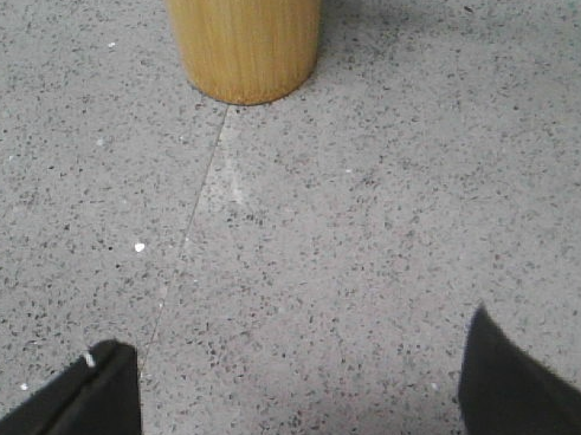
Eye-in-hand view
Q: How far from the camera would you say the surface at [485, 310] is (inches)?
A: approx. 10.3 inches
Q: Camera-to-surface at [395, 286] range (inches)?
A: approx. 10.8 inches
Q: What's the camera depth reading for the surface at [166, 434] (inches)?
A: approx. 9.8 inches
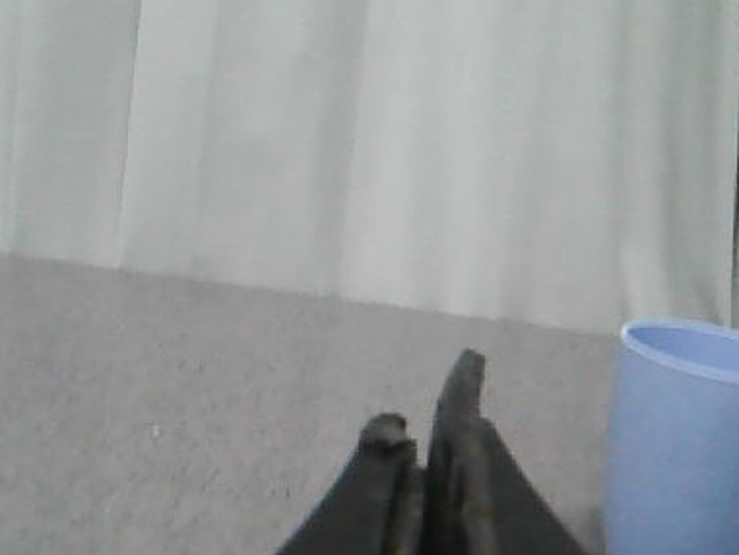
Q: How far from the camera would you say the surface at [462, 68] is (inches)?
A: approx. 30.6 inches
Q: Camera-to-surface at [260, 12] range (inches)?
A: approx. 30.2 inches
Q: What's the camera depth reading for the surface at [225, 204] (inches)?
A: approx. 31.5 inches
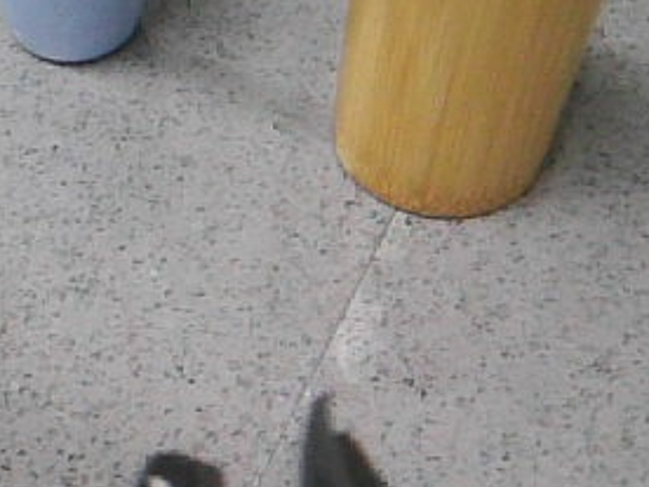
Q: How far from the camera would you say the surface at [636, 125] is (inches)?
A: approx. 18.0 inches
Q: Camera-to-surface at [344, 307] range (inches)?
A: approx. 15.6 inches
Q: What's the camera depth reading for the surface at [241, 92] (inches)?
A: approx. 17.9 inches
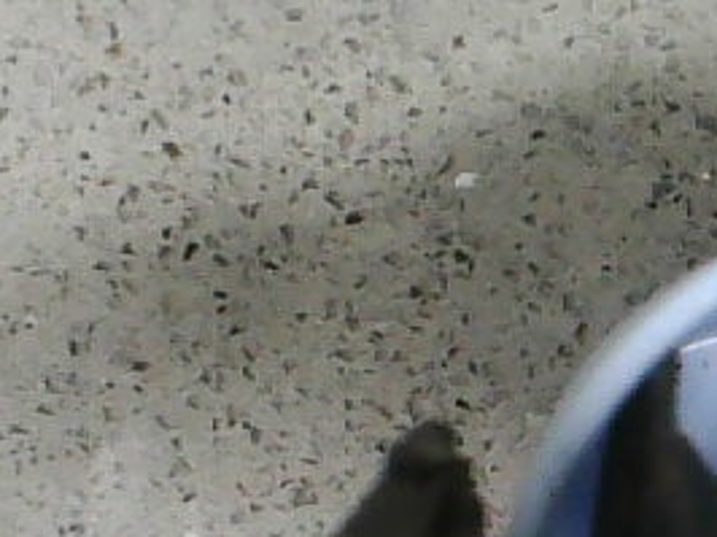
Q: How far from the camera would you say the surface at [553, 109] is (inches)?
A: approx. 8.3 inches
Q: Camera-to-surface at [165, 322] range (inches)?
A: approx. 8.4 inches
Q: What's the camera depth reading for the surface at [545, 179] (inches)?
A: approx. 8.2 inches
